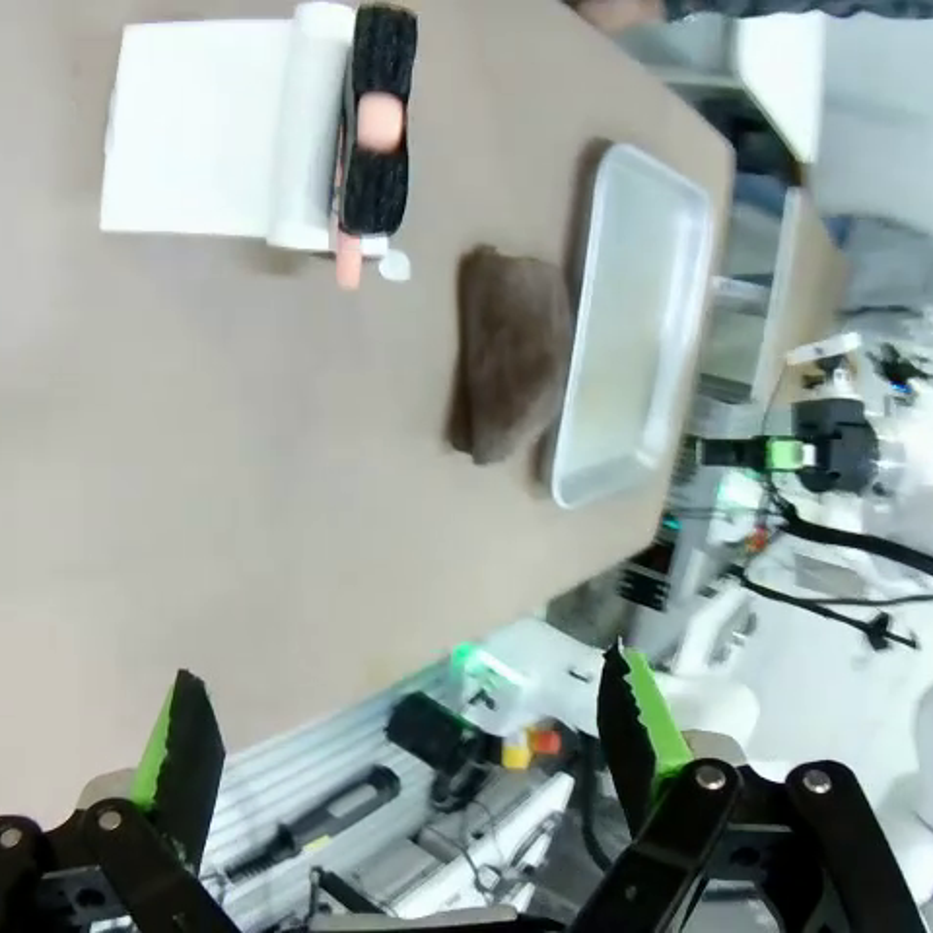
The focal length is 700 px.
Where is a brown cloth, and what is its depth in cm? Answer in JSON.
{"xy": [514, 300], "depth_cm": 52.9}
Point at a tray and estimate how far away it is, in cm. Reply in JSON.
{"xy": [648, 247], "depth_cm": 71.3}
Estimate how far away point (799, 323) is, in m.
2.01
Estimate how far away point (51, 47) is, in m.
0.24
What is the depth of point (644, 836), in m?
0.09
